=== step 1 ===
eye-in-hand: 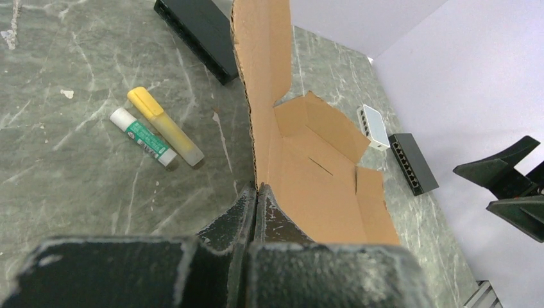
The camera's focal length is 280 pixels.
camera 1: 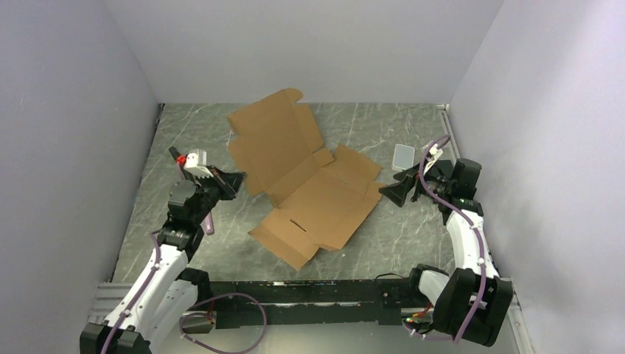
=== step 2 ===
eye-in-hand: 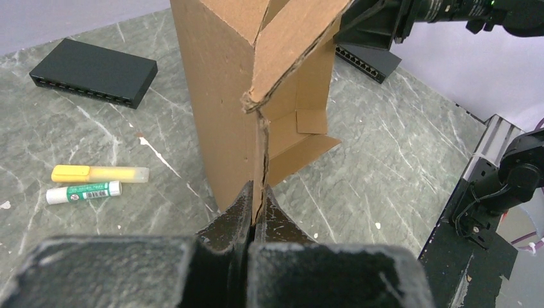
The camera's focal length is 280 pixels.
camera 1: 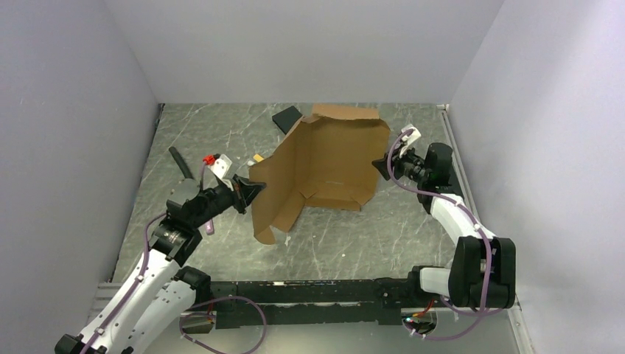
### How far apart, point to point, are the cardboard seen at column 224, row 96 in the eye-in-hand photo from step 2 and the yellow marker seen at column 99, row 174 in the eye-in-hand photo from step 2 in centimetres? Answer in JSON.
{"estimate_cm": 28.1}

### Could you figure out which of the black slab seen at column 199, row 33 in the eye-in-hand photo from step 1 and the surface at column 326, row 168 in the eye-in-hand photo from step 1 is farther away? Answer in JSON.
{"estimate": "surface at column 326, row 168 in the eye-in-hand photo from step 1"}

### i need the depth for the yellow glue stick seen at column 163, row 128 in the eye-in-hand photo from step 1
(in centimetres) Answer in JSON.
{"estimate_cm": 33.5}

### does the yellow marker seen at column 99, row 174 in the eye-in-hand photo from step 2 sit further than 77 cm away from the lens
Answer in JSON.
{"estimate": false}

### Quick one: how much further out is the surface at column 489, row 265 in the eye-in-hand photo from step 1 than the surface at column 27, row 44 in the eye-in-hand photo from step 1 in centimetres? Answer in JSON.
{"estimate_cm": 39.9}

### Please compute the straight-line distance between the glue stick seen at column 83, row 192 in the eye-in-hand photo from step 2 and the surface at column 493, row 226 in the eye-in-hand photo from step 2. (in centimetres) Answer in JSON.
{"estimate_cm": 62.9}

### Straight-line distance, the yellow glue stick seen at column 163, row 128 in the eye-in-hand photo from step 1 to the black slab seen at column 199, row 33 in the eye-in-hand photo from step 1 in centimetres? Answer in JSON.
{"estimate_cm": 18.4}

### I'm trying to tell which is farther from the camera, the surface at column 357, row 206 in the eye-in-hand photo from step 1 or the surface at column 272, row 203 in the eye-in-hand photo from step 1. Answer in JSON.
{"estimate": "surface at column 357, row 206 in the eye-in-hand photo from step 1"}

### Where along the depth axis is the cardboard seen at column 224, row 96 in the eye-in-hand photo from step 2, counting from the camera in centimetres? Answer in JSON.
{"estimate_cm": 18.0}

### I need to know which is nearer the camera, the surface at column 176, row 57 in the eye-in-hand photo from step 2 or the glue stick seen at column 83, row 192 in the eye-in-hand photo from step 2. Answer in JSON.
{"estimate": "glue stick seen at column 83, row 192 in the eye-in-hand photo from step 2"}

